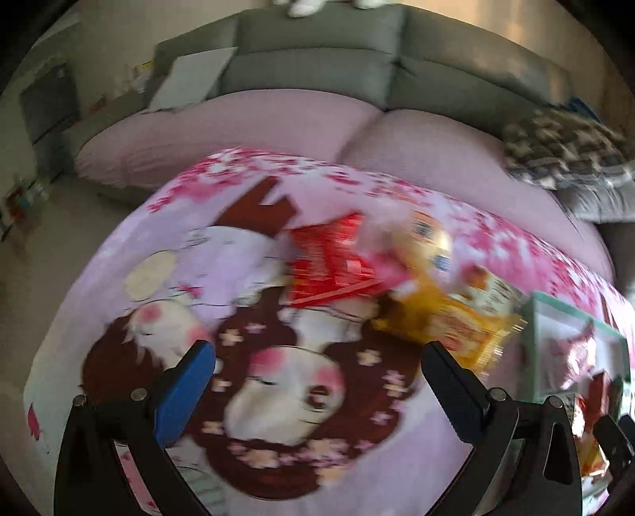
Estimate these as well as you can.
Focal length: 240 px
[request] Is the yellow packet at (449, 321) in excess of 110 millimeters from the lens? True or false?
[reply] True.
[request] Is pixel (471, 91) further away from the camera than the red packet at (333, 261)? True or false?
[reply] True.
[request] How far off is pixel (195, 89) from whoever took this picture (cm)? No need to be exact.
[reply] Estimated at 75 centimeters.
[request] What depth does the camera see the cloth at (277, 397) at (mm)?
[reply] The cloth at (277, 397) sits about 160 millimeters away.
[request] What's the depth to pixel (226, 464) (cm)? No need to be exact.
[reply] Its depth is about 12 centimeters.
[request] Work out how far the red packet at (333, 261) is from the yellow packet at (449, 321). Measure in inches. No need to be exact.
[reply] About 4 inches.
